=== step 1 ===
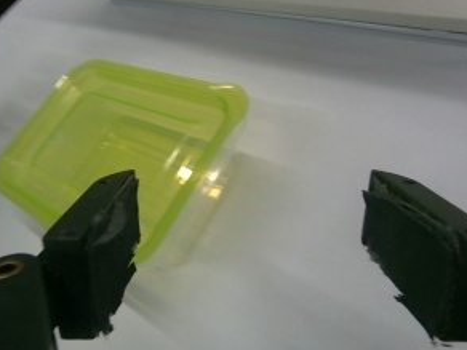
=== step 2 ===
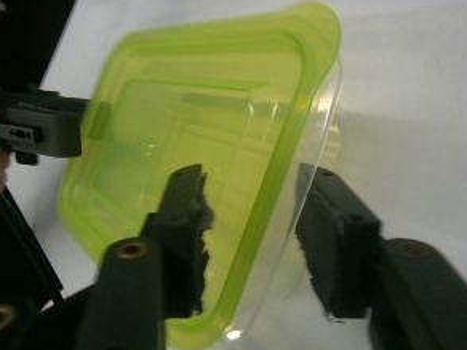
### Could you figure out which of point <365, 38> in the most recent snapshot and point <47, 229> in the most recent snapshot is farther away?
point <47, 229> in the most recent snapshot

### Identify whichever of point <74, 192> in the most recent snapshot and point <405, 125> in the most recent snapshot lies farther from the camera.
point <74, 192> in the most recent snapshot

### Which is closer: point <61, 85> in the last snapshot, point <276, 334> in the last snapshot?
point <276, 334> in the last snapshot

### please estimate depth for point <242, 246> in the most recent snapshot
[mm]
about 100 millimetres

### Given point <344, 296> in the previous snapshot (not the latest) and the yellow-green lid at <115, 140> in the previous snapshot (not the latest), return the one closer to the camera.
point <344, 296> in the previous snapshot (not the latest)

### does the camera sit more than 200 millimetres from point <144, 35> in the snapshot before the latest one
yep

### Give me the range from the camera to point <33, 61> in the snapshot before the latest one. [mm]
about 368 millimetres

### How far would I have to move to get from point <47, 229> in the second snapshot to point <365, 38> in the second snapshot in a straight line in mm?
about 306 millimetres

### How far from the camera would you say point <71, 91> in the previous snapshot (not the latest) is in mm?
about 239 millimetres

